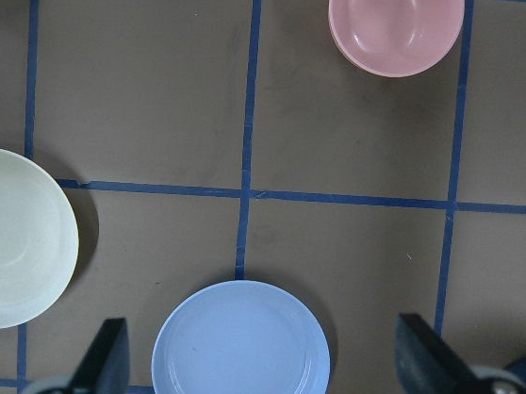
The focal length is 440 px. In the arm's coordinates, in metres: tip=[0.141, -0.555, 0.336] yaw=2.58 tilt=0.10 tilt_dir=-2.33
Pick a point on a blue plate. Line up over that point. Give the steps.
Blue plate: at (241, 341)
Where the gripper would land: (232, 214)
Offset right in the image ≈ 0.008 m
Offset up in the image ≈ -0.148 m
Image right, in the arm's axes = (cos(yaw), sin(yaw)) = (cos(2.58), sin(2.58)) = (-0.846, 0.533)
Image up, in the arm's axes = (-sin(yaw), cos(yaw)) = (-0.533, -0.846)
Move = offset right · image right + offset up · image up = 0.008 · (-0.846, 0.533) + (-0.148) · (-0.533, -0.846) = (0.072, 0.129) m
New position = tip + move = (0.141, -0.555) + (0.072, 0.129) = (0.213, -0.426) m
Length of the move = √(0.072² + 0.129²) = 0.148 m
Lined up before moving (within 0.02 m)? 0.148 ≥ 0.02, so no
